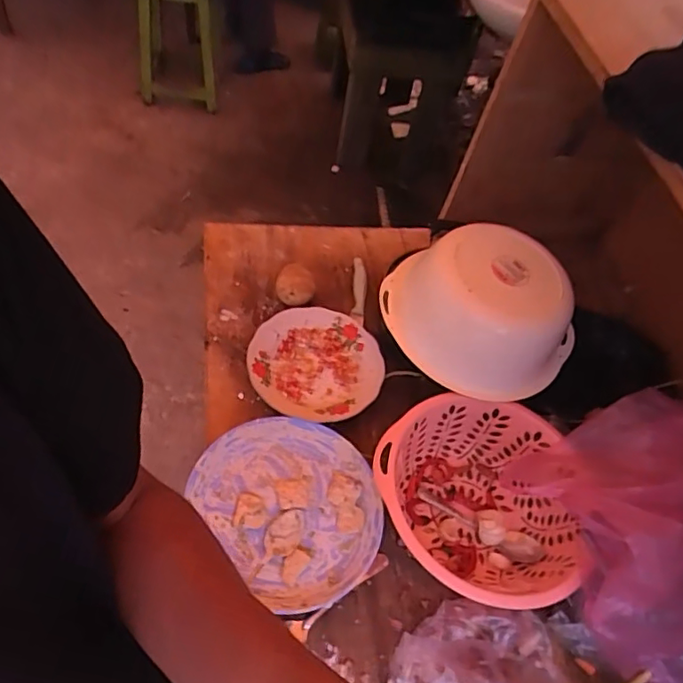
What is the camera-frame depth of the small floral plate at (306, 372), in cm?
77.7
